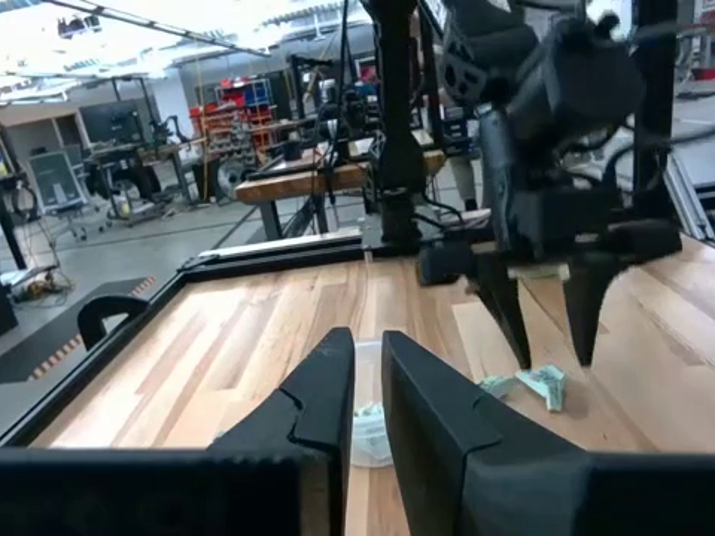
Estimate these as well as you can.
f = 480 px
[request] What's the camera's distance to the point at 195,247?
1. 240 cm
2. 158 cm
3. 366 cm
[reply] 3. 366 cm
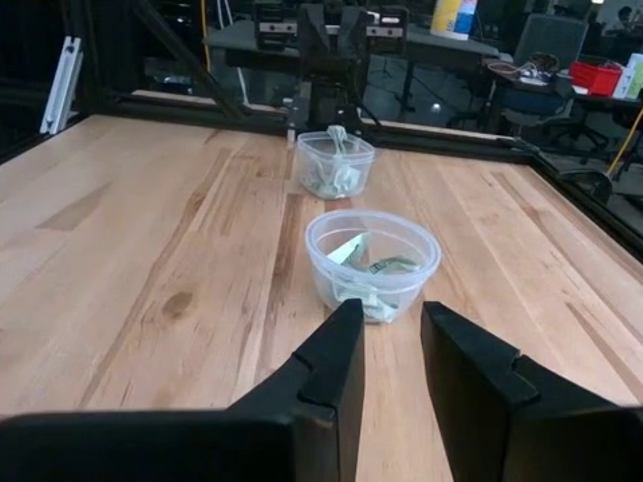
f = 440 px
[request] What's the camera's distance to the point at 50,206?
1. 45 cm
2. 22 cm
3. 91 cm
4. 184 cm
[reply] 1. 45 cm
